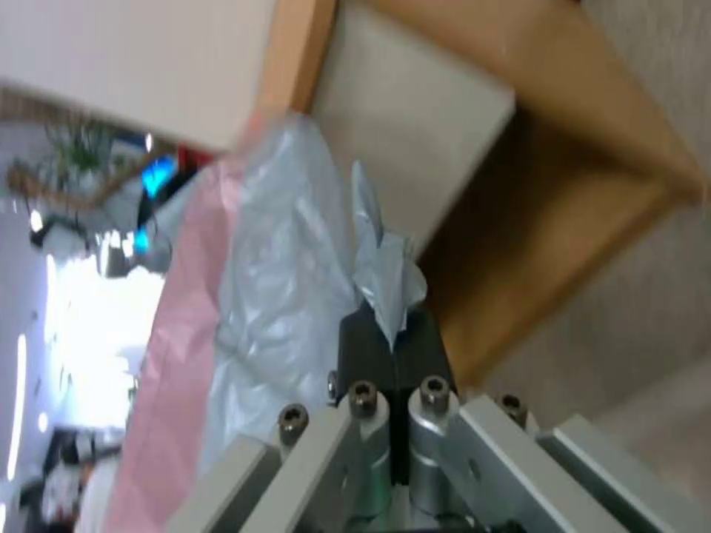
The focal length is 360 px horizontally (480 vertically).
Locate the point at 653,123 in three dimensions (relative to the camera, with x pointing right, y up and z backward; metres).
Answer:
(0.341, 0.126, -0.408)

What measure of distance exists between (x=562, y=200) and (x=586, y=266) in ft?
0.24

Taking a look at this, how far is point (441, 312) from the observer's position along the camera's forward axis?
67.3cm

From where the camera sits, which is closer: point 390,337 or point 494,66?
point 390,337

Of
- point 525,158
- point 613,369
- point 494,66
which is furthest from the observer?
point 525,158

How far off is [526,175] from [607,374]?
9.03 inches

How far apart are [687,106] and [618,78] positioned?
0.249 feet

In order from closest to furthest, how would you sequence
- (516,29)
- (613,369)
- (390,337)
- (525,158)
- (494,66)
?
(390,337) → (494,66) → (516,29) → (613,369) → (525,158)

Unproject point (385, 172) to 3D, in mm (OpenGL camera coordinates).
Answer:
(27, 65, -321)

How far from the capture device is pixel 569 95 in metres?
0.33

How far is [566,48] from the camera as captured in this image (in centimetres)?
40.1

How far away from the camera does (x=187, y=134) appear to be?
66.3 centimetres

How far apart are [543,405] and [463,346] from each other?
134 millimetres

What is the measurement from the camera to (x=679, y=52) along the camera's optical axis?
43.0 centimetres

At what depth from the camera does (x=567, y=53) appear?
39.4 centimetres

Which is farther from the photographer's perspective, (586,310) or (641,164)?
(586,310)

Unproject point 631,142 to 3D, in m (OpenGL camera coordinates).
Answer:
(0.276, 0.096, -0.358)

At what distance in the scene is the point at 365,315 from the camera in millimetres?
130

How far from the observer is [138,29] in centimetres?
54.8

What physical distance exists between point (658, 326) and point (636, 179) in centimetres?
13.0

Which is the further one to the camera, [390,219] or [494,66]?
[390,219]

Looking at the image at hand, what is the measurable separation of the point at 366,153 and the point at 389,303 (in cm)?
20.2

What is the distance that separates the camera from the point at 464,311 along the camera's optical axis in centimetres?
61.5
